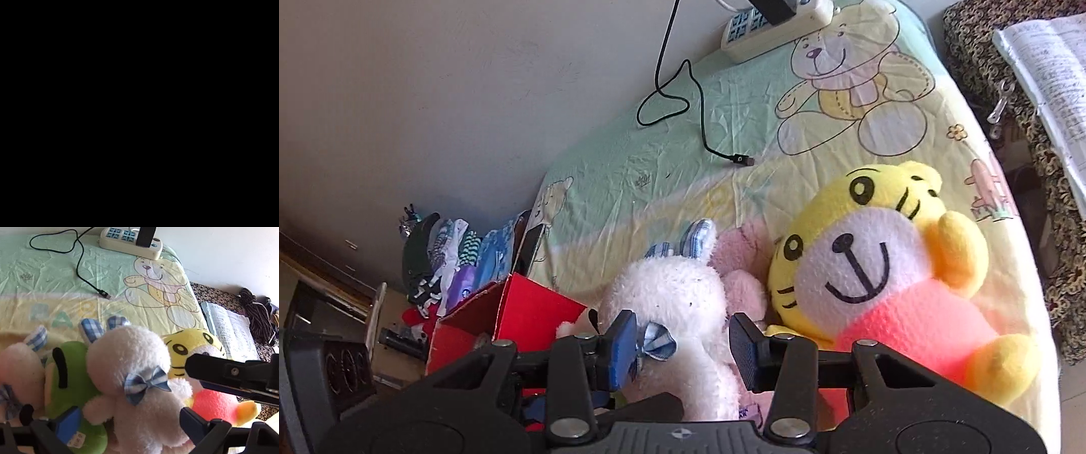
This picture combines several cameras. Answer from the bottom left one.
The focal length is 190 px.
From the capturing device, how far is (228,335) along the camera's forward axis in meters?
0.581

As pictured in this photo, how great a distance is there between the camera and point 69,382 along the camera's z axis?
172mm

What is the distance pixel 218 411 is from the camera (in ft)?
0.709

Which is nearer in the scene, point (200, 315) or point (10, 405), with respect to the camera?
point (10, 405)

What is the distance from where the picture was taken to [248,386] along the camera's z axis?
9.5 centimetres

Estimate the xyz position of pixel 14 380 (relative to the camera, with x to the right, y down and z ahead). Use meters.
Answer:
(-0.127, 0.037, 0.164)

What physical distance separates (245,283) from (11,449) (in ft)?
3.021

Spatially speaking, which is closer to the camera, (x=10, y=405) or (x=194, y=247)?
(x=10, y=405)

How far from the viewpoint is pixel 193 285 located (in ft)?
2.353

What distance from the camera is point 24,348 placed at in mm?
185

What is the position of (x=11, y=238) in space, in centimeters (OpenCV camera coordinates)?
(-35.9, -30.7, 40.9)

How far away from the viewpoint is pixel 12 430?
0.241 feet

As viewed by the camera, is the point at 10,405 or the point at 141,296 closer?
the point at 10,405

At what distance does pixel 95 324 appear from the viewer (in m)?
0.178

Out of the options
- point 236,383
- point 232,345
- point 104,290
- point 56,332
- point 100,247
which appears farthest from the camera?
point 232,345

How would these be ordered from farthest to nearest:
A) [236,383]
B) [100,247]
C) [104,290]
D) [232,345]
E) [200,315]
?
[232,345]
[100,247]
[200,315]
[104,290]
[236,383]

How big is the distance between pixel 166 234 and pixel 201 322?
332 millimetres

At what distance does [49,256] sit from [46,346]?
0.839 feet

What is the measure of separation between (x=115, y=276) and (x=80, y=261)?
0.092 m

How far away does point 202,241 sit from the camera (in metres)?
0.576

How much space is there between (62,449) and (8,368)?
0.474 ft

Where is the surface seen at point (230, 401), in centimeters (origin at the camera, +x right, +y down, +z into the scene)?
(12.4, 7.9, 23.2)

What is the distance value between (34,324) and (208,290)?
25.88 inches
